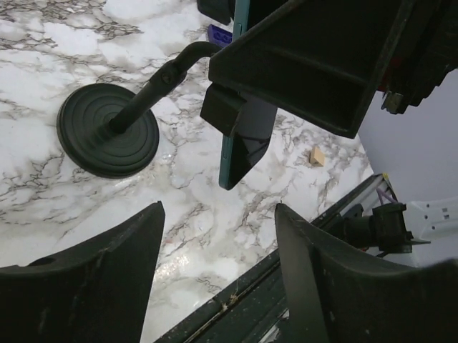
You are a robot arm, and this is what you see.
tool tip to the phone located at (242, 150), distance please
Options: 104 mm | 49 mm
49 mm

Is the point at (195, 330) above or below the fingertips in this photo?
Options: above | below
below

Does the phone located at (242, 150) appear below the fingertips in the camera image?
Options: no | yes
no

